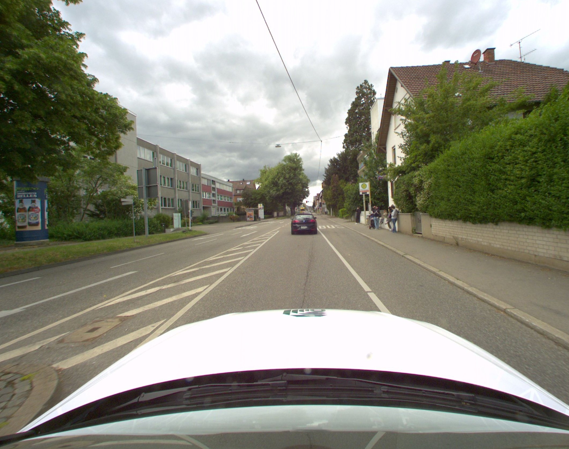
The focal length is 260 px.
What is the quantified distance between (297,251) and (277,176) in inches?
2365

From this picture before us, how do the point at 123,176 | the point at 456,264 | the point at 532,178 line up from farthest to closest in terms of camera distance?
the point at 123,176 > the point at 456,264 > the point at 532,178

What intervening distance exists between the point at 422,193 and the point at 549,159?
592cm

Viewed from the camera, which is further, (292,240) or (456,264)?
(292,240)

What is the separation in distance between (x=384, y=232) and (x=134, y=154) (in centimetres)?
3306

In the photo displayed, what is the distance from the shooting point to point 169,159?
1685 inches

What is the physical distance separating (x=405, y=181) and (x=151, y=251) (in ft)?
40.3

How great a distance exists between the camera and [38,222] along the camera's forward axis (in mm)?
16802

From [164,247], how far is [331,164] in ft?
152

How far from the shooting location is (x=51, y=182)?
18624 mm

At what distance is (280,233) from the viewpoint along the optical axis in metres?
17.1

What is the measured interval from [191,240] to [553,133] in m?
16.5

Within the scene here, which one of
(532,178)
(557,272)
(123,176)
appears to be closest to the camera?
(557,272)

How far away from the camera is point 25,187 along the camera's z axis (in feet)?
53.5

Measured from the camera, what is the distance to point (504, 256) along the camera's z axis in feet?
20.3

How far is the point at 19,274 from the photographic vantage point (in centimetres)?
868

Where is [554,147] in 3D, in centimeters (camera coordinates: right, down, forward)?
(495, -140, 437)

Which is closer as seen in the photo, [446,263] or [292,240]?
[446,263]

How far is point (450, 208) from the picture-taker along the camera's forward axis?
321 inches

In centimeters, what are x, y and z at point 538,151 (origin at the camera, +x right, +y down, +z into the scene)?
(498, -140, 470)

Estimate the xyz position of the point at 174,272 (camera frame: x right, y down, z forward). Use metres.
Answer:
(-2.74, 1.17, 6.79)

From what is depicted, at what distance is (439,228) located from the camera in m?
9.66

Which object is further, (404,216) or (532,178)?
(404,216)
